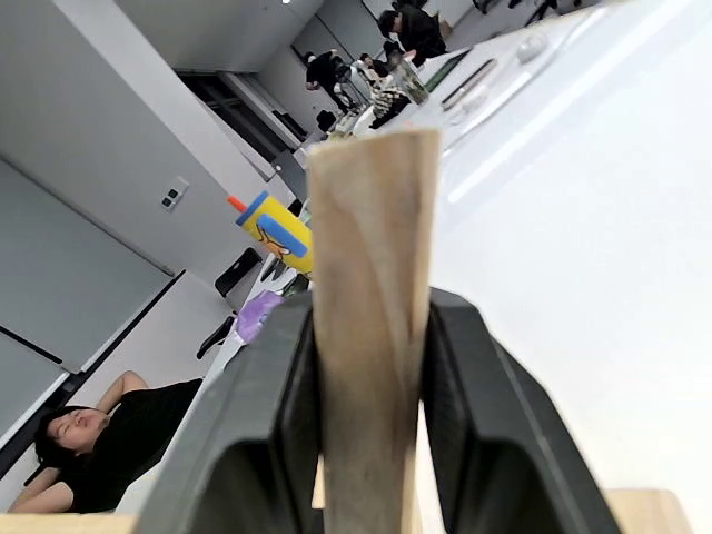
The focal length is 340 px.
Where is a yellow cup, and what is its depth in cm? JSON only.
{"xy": [268, 221], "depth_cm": 57.2}
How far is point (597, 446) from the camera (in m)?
0.172
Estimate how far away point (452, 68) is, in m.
1.177
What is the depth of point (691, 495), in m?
0.135
